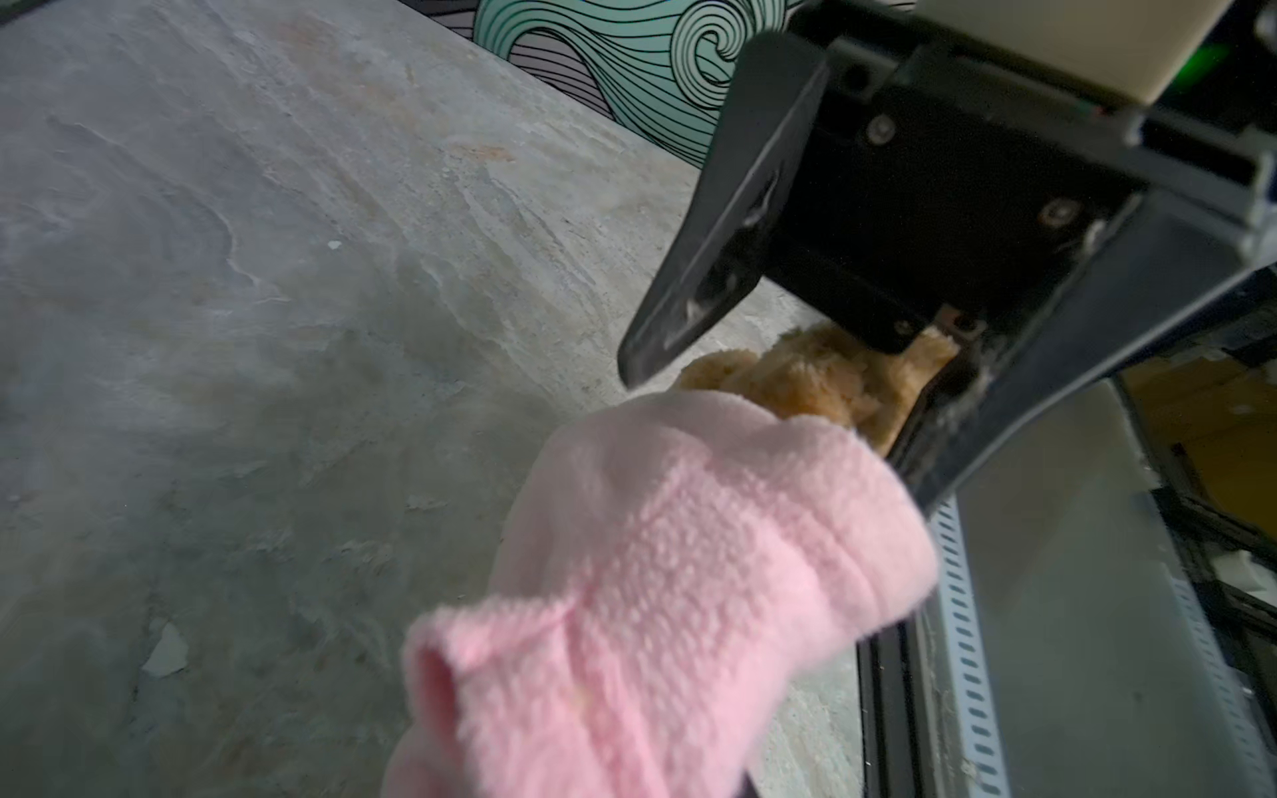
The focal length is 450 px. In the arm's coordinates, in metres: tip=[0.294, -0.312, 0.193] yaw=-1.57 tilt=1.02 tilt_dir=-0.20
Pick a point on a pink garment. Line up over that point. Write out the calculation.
Pink garment: pixel (657, 552)
Spot straight below the gripper: (624, 670)
Gap right in the image ≈ -0.009 m, after correcting for the viewing angle (in raw pixels, the point is right of the landing spot)
Gap up in the image ≈ 0.012 m
Image right, in the arm's axes = (cos(yaw), sin(yaw)) = (cos(-1.57), sin(-1.57)) = (0.001, -1.000)
Image up, in the arm's axes = (-sin(yaw), cos(yaw)) = (1.000, 0.001)
Move = gap right × image right + gap up × image up = -0.009 × (0.001, -1.000) + 0.012 × (1.000, 0.001) = (0.012, 0.009) m
Goal = tip + move = (0.294, -0.312) + (0.012, 0.009) = (0.306, -0.303) m
Distance to move = √(0.012² + 0.009²) = 0.015 m
Lined up already (within 0.02 m)? 0.015 < 0.02, so yes
